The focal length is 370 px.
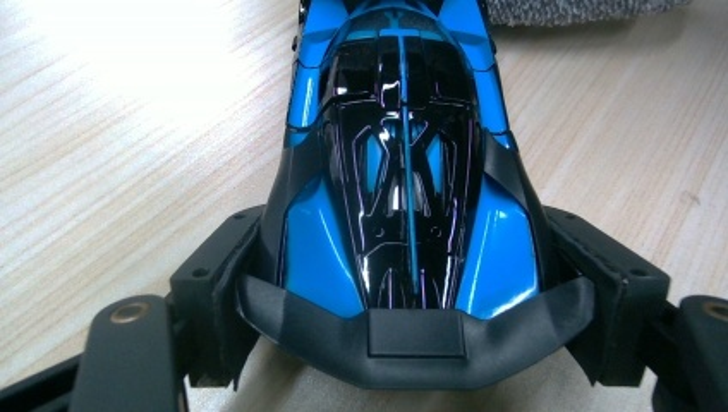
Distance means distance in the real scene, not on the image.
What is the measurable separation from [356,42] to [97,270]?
0.098 metres

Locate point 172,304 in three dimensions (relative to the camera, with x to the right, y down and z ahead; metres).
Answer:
(-0.032, 0.016, 0.062)

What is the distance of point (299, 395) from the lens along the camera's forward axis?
0.296 feet

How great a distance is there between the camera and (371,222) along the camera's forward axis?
0.079 meters

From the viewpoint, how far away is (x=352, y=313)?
0.227ft

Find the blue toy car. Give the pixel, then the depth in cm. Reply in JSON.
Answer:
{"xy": [404, 172], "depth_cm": 7.8}

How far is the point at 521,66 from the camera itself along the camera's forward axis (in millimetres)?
150

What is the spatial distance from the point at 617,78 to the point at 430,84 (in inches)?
4.17

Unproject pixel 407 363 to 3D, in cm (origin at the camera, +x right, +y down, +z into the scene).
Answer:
(0.7, 2.7, 6.4)

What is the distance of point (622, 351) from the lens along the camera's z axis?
0.201ft

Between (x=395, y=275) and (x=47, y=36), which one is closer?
(x=395, y=275)

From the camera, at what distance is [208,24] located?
162mm

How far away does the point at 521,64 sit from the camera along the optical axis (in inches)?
5.94

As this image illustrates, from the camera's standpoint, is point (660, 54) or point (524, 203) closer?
point (524, 203)

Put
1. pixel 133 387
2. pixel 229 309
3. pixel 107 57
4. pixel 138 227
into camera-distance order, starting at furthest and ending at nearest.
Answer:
1. pixel 107 57
2. pixel 138 227
3. pixel 229 309
4. pixel 133 387

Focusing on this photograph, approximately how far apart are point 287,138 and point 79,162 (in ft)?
0.259

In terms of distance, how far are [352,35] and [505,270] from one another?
76 mm

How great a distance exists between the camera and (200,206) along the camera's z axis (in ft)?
0.382
